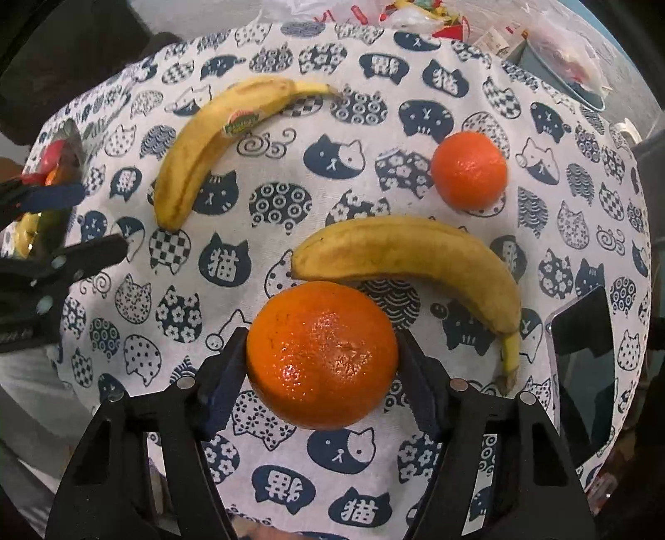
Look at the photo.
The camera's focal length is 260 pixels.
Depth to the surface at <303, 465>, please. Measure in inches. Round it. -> Approx. 5 in
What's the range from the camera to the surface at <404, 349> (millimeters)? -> Approx. 99 mm
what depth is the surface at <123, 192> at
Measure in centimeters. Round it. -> Approx. 17 cm
